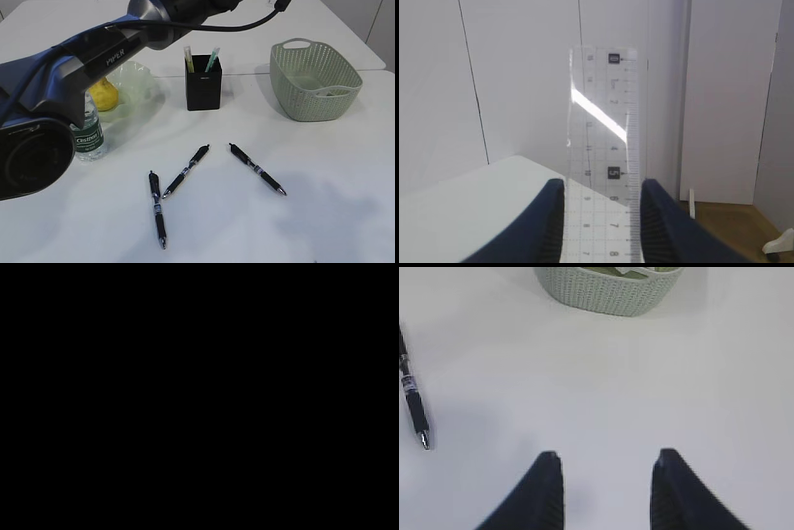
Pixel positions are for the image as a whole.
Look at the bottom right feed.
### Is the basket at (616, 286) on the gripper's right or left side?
right

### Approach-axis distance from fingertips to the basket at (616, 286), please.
13.8 inches

